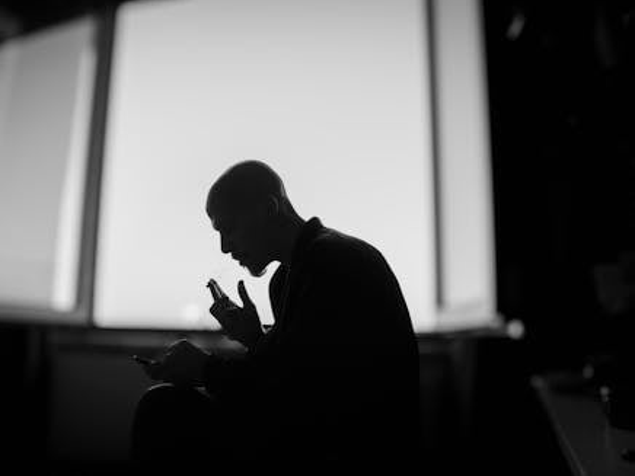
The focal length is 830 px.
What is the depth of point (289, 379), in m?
1.921
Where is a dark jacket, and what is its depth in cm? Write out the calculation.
Pixel: (331, 358)
Opposite edges: (322, 460), (337, 233)
Size in the image = √((337 − 322)² + (460 − 233)²) = 227 px
Real size ≈ 55.0 cm
Distance = focal length × real size / size in the image = 830 × 55.0 / 227 = 201.1 cm
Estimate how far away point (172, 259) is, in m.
2.249
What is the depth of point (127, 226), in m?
2.403
